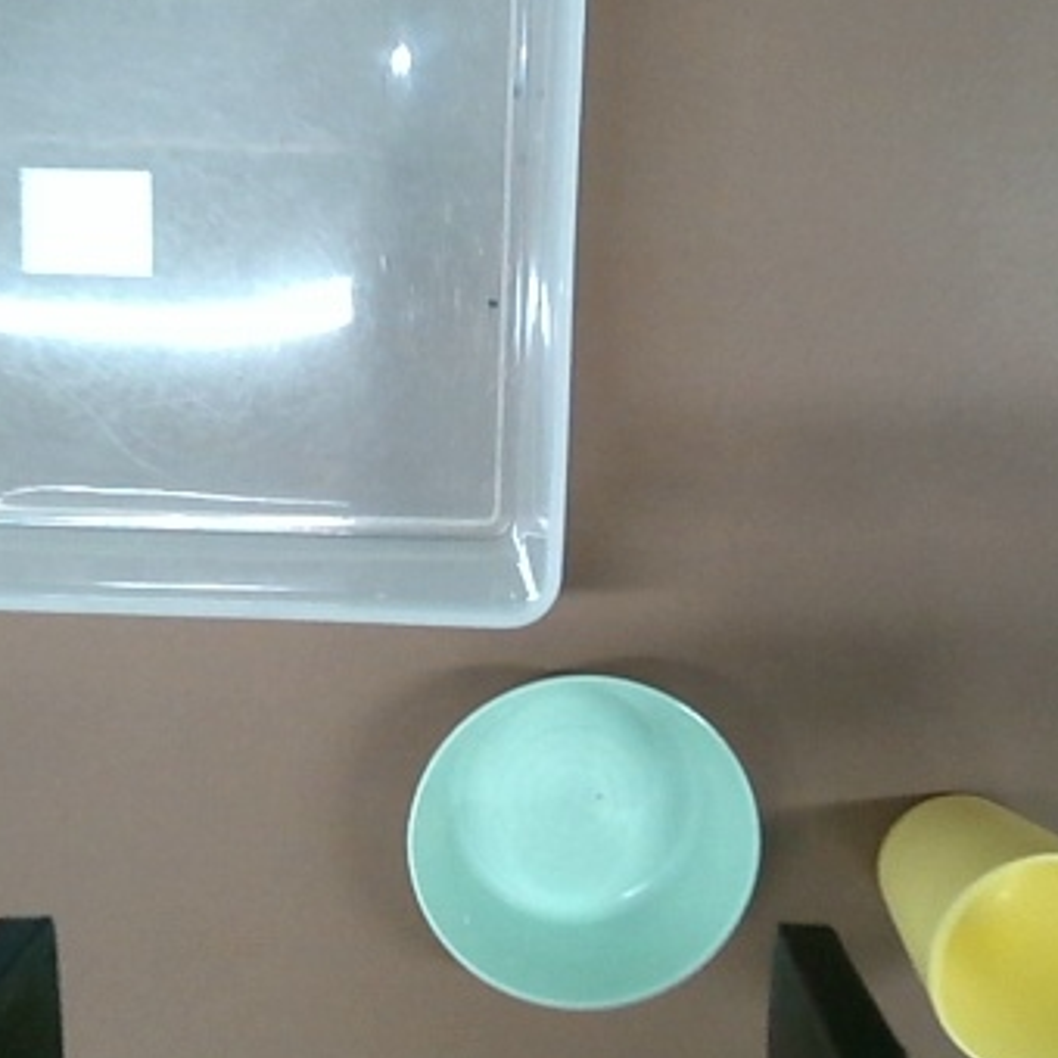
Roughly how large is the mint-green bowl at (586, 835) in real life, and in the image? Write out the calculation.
Real span ≈ 12.1 cm
Edge pixels: (409, 841), (757, 841)
Apparent span = 757 − 409 = 348 px
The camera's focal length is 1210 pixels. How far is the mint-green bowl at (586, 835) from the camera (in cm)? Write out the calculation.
Depth = focal length × real span / apparent span = 1210 × 12.1 / 348 = 42.1 cm
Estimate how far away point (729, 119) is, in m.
0.417
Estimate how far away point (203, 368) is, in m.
0.430
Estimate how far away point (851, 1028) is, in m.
0.122
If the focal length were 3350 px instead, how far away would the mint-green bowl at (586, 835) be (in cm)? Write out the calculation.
Depth = focal length × real span / apparent span = 3350 × 12.1 / 348 = 116.5 cm
